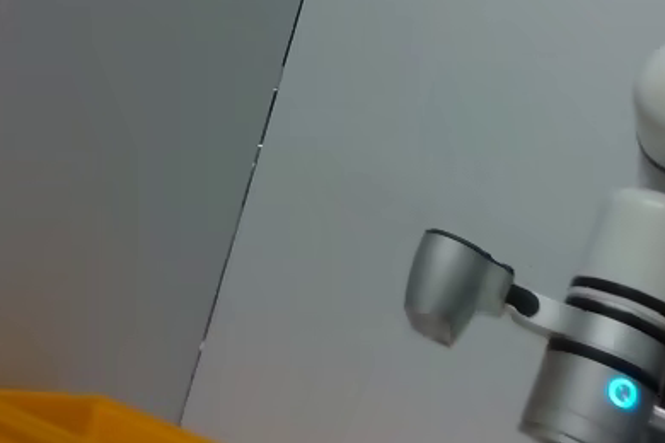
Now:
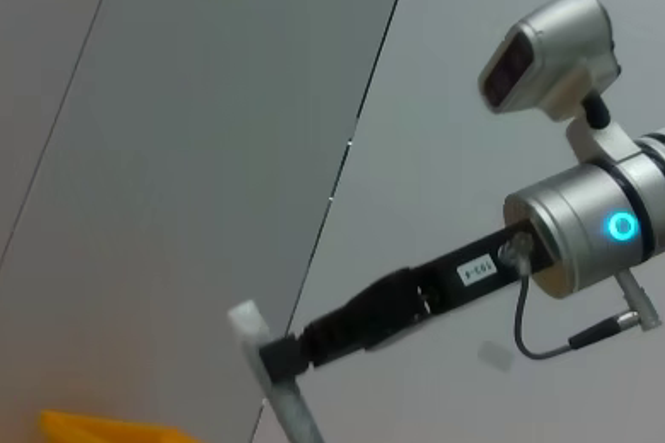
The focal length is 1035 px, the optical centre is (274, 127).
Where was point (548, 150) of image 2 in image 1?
[476, 95]
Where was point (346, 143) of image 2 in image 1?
[273, 91]
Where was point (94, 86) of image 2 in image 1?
[5, 45]
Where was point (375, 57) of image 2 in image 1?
[300, 5]
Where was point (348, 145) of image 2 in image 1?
[275, 93]
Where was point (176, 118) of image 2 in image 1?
[95, 76]
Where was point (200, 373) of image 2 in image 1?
[131, 337]
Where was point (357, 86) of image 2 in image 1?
[282, 35]
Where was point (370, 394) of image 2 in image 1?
[305, 347]
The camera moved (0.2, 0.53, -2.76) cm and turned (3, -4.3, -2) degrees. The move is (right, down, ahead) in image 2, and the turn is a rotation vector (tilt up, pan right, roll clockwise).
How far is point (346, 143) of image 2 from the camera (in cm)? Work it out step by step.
Match in image 1: (273, 91)
Lens distortion: small
With the camera's turn undone = (273, 91) rotated by (-3, 4.3, 2) degrees = (351, 147)
Parallax in x = 351 - 346 = 5 px, too small to triangulate
Estimated depth ≈ 102.8 cm
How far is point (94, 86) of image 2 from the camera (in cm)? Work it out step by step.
Match in image 1: (5, 45)
Lens distortion: small
With the camera's turn undone = (5, 45) rotated by (-3, 4.3, 2) degrees = (89, 92)
Parallax in y = 92 - 86 = 6 px, too small to triangulate
Estimated depth ≈ 70.9 cm
